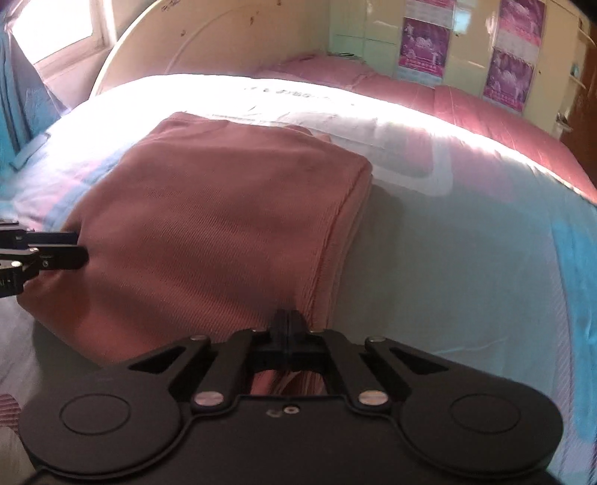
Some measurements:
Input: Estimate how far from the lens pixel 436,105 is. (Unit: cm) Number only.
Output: 110.6
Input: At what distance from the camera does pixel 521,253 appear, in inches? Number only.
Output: 9.2
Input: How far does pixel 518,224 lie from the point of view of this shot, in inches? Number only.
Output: 10.0
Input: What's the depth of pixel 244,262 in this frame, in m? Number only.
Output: 0.172
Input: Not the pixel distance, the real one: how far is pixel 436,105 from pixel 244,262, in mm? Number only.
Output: 1401
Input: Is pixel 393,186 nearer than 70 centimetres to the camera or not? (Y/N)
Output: Y.
